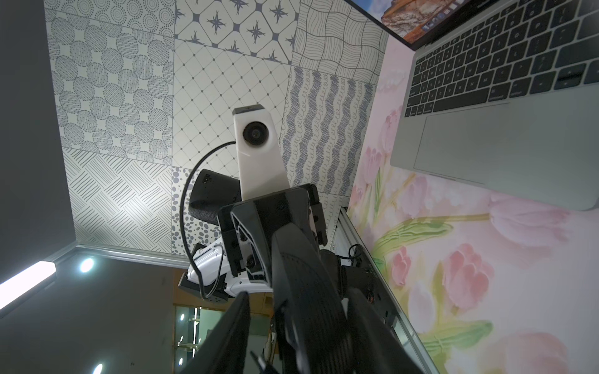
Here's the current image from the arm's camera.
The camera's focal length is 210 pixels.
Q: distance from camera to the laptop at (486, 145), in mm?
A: 245
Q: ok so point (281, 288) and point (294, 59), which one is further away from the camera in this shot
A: point (294, 59)
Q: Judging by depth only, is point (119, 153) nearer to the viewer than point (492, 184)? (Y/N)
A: N
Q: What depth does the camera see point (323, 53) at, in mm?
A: 627
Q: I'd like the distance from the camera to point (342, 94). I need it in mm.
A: 660
